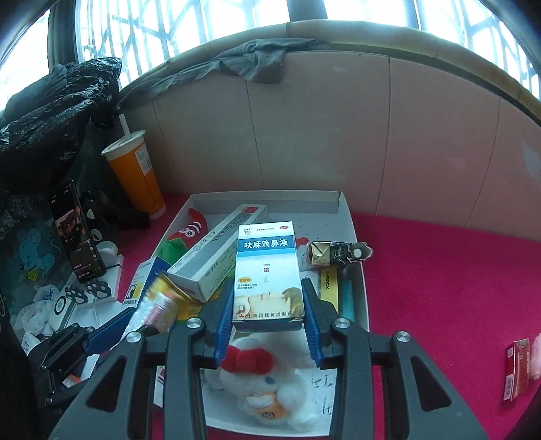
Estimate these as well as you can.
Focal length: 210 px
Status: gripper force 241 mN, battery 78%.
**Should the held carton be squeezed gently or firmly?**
Gently

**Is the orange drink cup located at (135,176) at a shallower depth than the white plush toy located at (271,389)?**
Nope.

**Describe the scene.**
A black two-fingered gripper holds a small blue and white box with Chinese text above a white bin of mixed items, including a white plush toy. The bin sits on a dark pink surface, with an orange cup, a phone and black plastic to the left. A pale padded panel curves around the back, with bright windows above it.

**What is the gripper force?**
The gripper force is 241 mN.

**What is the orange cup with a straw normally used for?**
It is used for holding a drink to sip.

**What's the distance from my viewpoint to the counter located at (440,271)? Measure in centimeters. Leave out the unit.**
21.3

